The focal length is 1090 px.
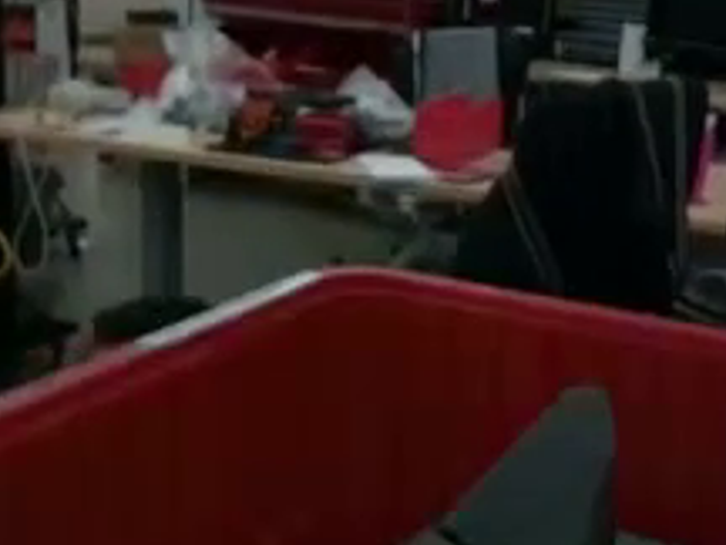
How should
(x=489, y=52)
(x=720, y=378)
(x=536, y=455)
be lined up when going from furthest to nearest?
(x=489, y=52) > (x=720, y=378) > (x=536, y=455)

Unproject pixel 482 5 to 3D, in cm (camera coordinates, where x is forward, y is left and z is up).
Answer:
(586.3, -65.8, 144.3)

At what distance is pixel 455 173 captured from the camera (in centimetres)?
265.0

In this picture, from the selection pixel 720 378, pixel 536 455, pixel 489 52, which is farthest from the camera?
pixel 489 52

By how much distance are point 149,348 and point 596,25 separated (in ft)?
17.274

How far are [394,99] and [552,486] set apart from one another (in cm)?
308.9

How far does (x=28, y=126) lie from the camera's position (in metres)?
3.058

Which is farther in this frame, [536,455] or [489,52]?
[489,52]

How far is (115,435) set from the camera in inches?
20.70

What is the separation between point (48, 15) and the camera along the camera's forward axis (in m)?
3.472

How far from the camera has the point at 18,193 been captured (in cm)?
330.2

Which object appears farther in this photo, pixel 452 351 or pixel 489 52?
pixel 489 52

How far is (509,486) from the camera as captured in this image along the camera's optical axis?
0.082 meters

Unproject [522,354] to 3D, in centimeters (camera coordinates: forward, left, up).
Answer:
(64.0, -9.6, -4.9)

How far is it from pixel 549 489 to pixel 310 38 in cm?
627.8

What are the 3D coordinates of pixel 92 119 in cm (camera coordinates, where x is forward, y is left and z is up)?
(310.5, 70.2, 41.1)

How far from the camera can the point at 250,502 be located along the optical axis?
0.629 metres

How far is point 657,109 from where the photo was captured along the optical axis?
1.526 meters

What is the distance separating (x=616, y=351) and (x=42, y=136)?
2.553m

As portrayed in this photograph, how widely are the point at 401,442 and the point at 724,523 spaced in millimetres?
208

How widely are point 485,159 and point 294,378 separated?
219.4cm

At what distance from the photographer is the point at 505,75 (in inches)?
190.88
